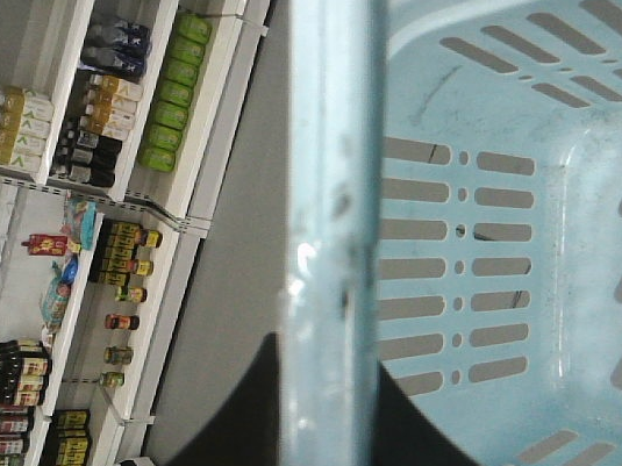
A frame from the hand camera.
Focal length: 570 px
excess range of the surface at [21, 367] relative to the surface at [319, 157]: 2.3 m.
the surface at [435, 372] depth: 0.3 m.
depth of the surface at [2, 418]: 2.4 m.
